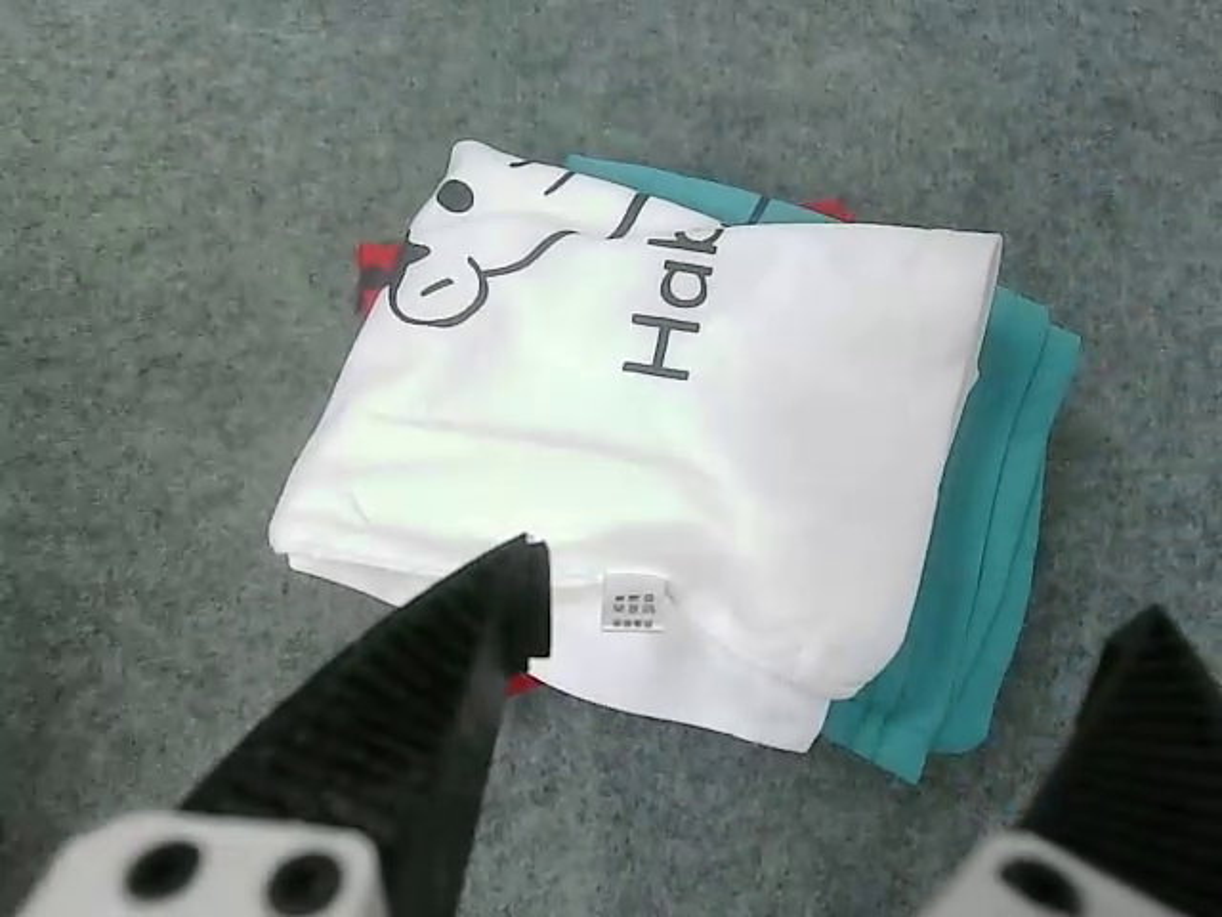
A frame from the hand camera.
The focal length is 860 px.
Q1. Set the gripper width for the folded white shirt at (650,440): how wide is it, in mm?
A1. 157 mm.

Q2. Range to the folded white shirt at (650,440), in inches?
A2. 8.5 in.

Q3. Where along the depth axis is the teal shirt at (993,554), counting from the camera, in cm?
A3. 23.3 cm.

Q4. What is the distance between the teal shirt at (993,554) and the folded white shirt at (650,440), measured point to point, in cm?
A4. 10.0 cm.

